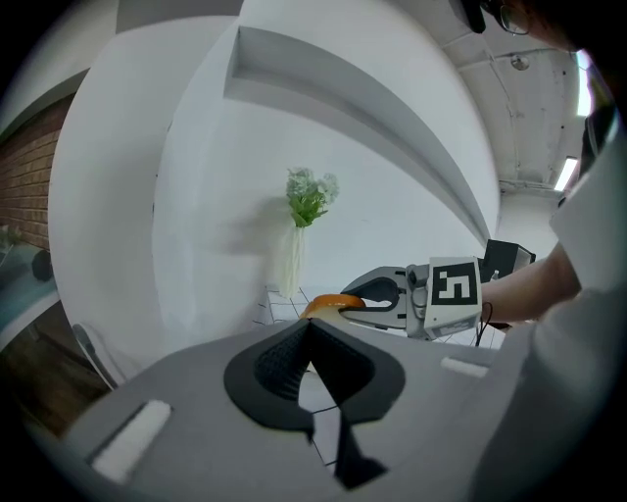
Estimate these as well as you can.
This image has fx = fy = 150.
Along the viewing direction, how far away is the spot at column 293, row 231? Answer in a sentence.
It's 40.3 centimeters away.
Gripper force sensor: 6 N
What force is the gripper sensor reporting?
6 N
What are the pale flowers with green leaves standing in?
A pale vase
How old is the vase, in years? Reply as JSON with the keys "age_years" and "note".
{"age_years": null, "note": "The vase's age can't be told from the photo."}
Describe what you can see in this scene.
This is a fisheye view of a bright room with white walls and a brick section off to the left. A gripper is in the foreground, and a person's arm reaches in from the right beside a second gripper. Beyond them is a vase of flowers near the wall.
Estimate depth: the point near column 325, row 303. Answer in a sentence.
The camera is 22.6 centimeters from the point near column 325, row 303.
